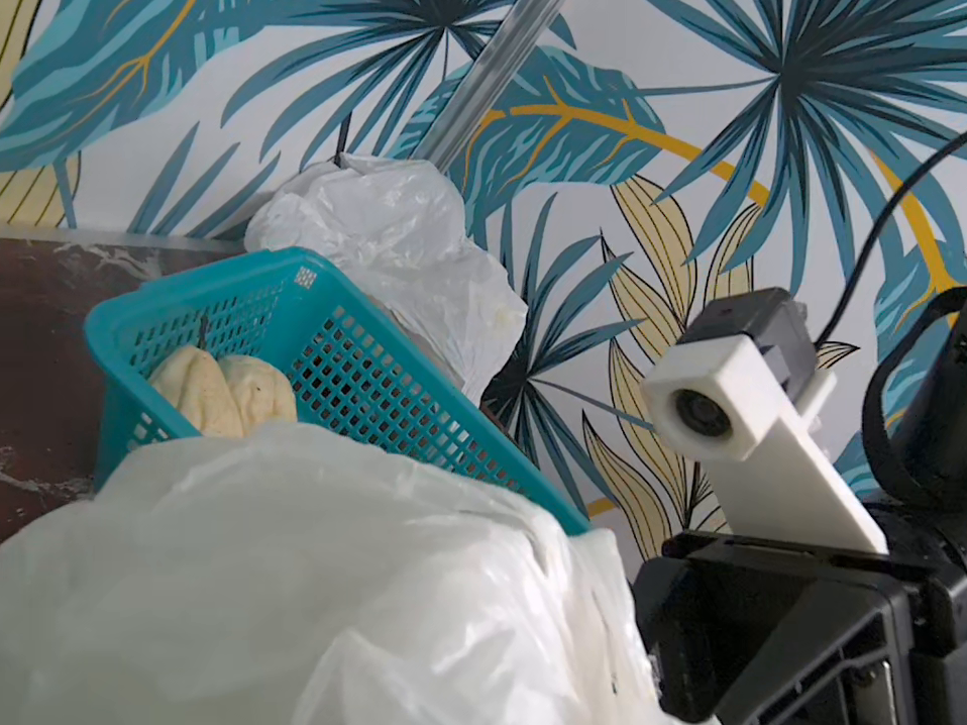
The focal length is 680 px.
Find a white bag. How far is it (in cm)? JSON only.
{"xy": [379, 213], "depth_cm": 71.2}
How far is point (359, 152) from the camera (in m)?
0.782
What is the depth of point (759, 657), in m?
0.192
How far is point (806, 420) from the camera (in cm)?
20.7
